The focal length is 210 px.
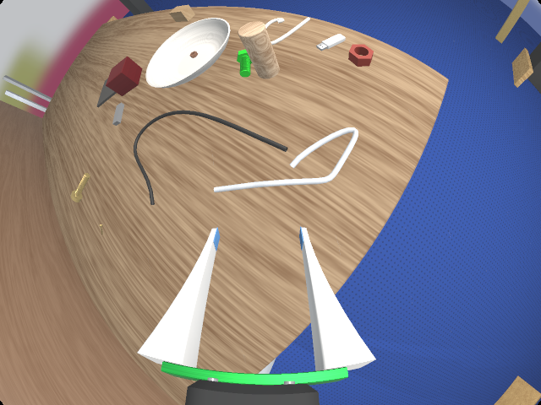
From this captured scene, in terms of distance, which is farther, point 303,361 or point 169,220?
point 303,361

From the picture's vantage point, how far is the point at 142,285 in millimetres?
271

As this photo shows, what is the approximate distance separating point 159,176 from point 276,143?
7.26 inches

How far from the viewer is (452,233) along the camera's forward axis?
72.7 centimetres

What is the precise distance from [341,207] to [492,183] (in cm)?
123.8

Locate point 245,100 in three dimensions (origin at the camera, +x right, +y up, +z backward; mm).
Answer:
(-35, 141, -265)

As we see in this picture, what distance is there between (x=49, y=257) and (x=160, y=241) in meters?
0.373

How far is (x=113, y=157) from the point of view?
0.326 meters

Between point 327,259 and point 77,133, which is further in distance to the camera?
point 77,133

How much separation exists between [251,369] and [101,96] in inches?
26.96

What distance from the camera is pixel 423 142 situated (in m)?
0.201

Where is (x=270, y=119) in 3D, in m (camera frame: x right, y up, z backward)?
(-0.001, 0.106, -0.252)

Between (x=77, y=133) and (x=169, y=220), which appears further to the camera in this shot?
(x=77, y=133)

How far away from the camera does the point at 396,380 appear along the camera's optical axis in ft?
2.202

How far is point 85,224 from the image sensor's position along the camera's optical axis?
1.090ft

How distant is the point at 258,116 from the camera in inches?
10.09

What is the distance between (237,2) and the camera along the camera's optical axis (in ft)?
4.199
